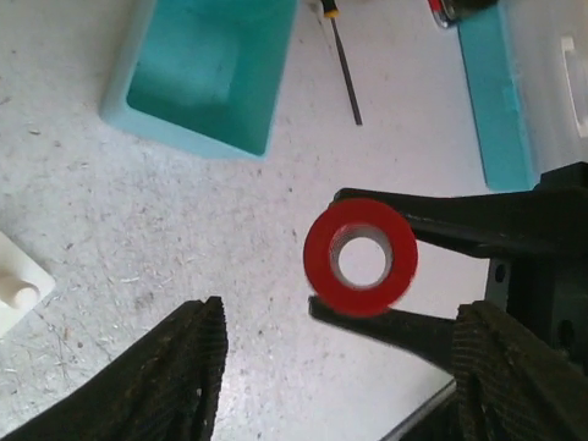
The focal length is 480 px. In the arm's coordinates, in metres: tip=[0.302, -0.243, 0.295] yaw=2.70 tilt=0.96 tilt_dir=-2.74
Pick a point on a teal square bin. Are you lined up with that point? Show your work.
Teal square bin: at (196, 77)
Where the gripper would land if lowered vertically: (40, 282)
Offset right in the picture ≈ 0.095 m
Offset up in the picture ≈ 0.162 m
Picture right, in the arm's axes = (cos(yaw), sin(yaw)) = (cos(2.70), sin(2.70)) = (-0.904, 0.427)
Picture up, in the arm's axes = (-sin(yaw), cos(yaw)) = (-0.427, -0.904)
Move = offset right × picture right + offset up × picture up = 0.095 × (-0.904, 0.427) + 0.162 × (-0.427, -0.904) = (-0.155, -0.106) m
Goal = tip + move = (0.302, -0.243) + (-0.155, -0.106) = (0.147, -0.349) m
Length of the move = √((-0.155)² + (-0.106)²) = 0.188 m
Lined up (within 0.02 m)? 0.188 ≥ 0.02, so no
